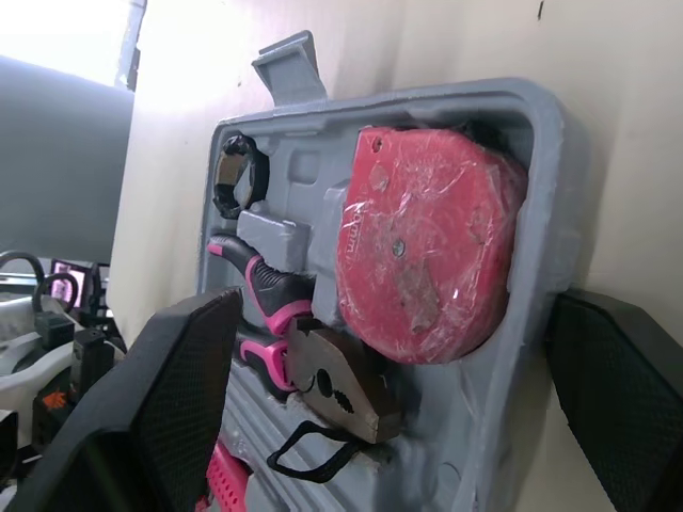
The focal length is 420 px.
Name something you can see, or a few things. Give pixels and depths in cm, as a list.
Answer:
- tape measure [427, 235]: 9.4 cm
- tape roll [231, 181]: 21.1 cm

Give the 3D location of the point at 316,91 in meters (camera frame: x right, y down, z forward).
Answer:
(-0.009, -0.063, 0.155)

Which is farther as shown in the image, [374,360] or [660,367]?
[374,360]

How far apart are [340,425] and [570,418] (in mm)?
62

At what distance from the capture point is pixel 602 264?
0.085 metres

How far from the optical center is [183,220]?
337 mm

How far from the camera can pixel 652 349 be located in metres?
0.064

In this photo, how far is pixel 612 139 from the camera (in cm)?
8.5

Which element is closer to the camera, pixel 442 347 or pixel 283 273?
pixel 442 347

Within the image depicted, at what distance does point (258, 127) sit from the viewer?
186 millimetres

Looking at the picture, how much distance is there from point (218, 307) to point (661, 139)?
9.5 cm

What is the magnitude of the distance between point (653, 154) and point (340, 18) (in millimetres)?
138

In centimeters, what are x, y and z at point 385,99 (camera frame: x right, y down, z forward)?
(1.3, -4.5, 11.7)

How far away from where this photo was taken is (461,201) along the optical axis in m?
0.087

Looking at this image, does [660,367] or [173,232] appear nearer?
[660,367]

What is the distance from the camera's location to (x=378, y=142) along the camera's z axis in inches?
4.28

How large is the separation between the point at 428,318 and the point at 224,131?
0.163 metres

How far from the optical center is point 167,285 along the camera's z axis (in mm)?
348
